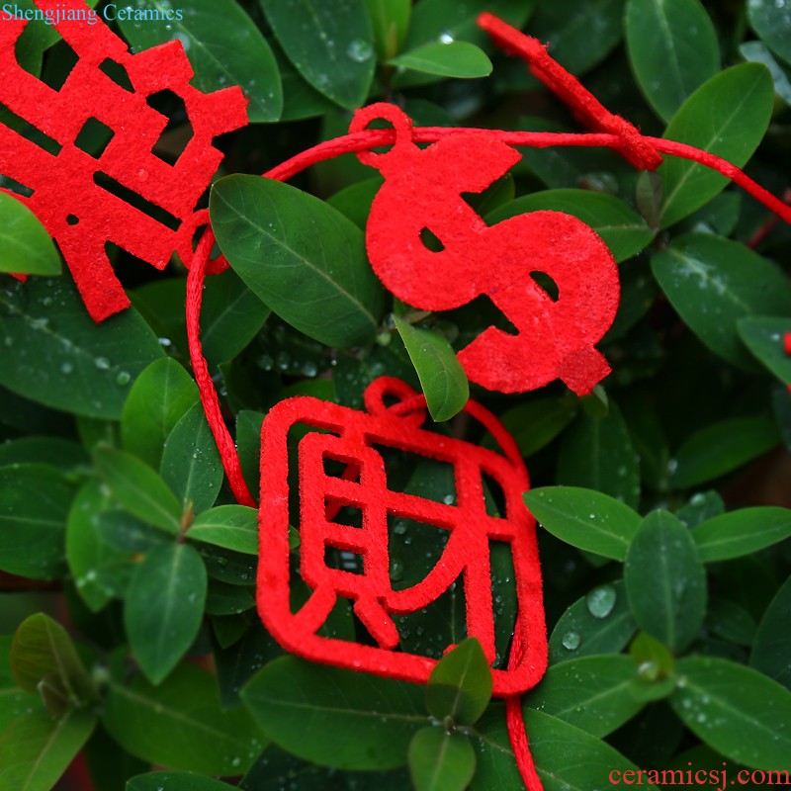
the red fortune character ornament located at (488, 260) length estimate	8.3 centimetres
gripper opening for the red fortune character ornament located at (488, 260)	3.9 centimetres
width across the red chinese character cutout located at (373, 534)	7.0 centimetres
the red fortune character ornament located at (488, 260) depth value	30.7 centimetres
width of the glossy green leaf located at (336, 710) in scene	2.0 centimetres
